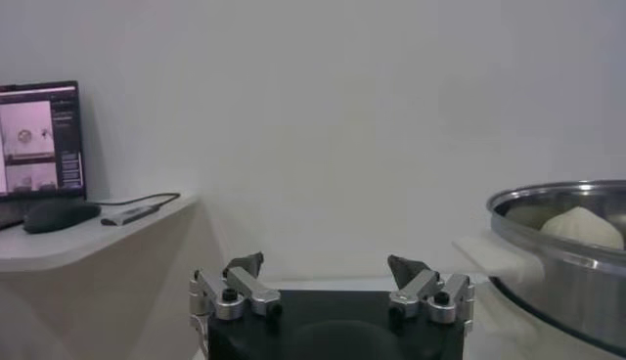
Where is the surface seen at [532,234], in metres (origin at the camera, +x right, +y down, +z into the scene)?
(0.184, 0.045, 0.270)

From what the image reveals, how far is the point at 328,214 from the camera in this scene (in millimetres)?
672

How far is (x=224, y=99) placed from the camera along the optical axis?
658 millimetres

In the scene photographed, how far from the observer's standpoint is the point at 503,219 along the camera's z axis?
0.307 meters

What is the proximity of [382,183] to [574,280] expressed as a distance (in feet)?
1.380

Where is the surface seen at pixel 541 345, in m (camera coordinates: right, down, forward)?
(0.197, 0.142, 0.276)

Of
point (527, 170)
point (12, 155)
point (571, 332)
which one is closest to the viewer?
point (571, 332)

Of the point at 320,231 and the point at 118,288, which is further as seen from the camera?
the point at 118,288

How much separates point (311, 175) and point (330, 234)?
129 millimetres

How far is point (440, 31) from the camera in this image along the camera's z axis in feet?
1.980

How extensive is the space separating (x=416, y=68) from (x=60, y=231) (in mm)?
653

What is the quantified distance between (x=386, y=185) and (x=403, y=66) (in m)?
0.234

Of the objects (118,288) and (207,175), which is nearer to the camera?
(207,175)

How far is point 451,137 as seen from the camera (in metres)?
0.628

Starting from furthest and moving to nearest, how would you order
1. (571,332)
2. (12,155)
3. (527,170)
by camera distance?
(12,155), (527,170), (571,332)

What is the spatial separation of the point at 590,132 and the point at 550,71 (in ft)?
0.453

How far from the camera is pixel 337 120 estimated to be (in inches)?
25.32

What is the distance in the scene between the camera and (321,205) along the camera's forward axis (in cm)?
67.0

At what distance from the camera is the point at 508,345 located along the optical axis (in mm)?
328

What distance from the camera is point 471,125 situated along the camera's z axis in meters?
0.621

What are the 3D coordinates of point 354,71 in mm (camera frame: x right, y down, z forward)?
(78, -213, 627)

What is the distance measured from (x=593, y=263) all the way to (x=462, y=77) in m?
0.466
